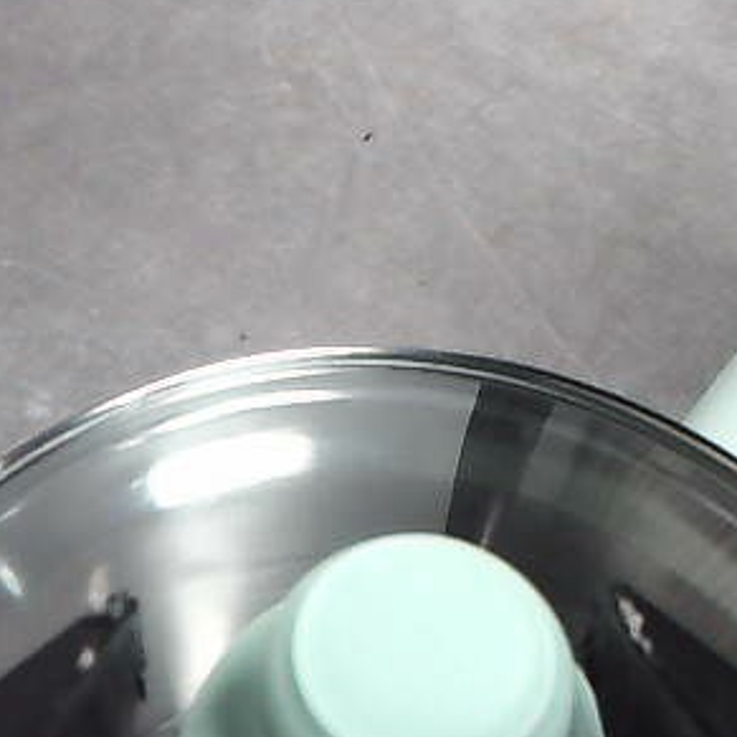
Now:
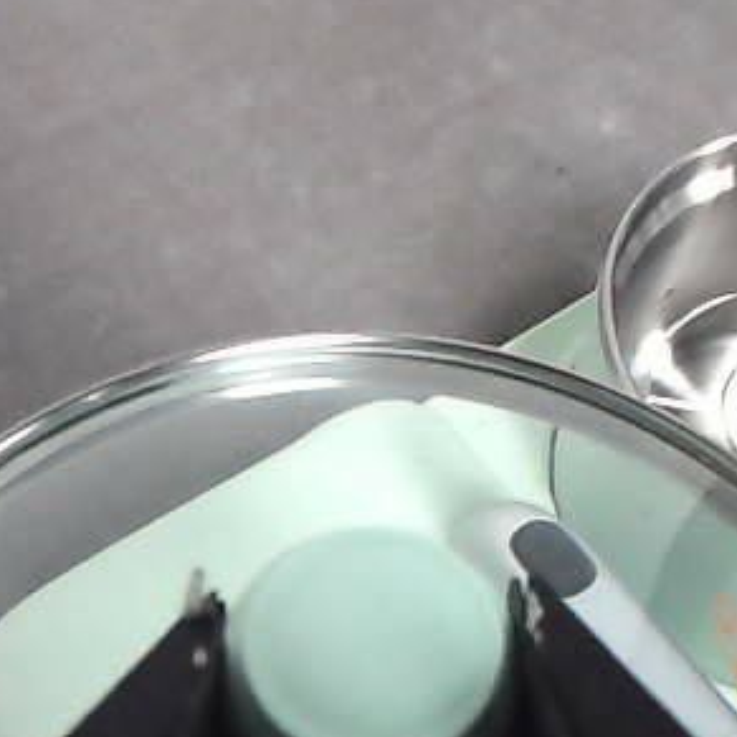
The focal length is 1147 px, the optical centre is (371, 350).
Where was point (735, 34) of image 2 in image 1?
[201, 235]
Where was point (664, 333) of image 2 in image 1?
out of view
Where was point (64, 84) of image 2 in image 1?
out of view
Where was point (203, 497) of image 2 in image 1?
out of view
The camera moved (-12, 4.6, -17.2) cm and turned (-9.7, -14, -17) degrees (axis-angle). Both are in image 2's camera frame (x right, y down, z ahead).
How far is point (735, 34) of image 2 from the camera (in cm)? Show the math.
Same point in image 1: (201, 235)
Lens distortion: small
Without the rotation = (201, 235) rotated by (9.7, 14, 17) degrees = (550, 31)
Disparity in x = 550 − 735 = -185 px
Pixels from centre = 550 − 371 = 179 px
Depth = (focal length × move right − pixels from centre × move ahead) / disparity = (1147 × (-12) − 179 × (-17.2)) / (-185) = (-13764 − (-3078.8)) / (-185) = -10685.2 / (-185) = 57.8 cm
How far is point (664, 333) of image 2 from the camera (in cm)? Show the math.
Same point in image 1: out of view, so can't triangulate
Depth by eye ≈ 36.9 cm
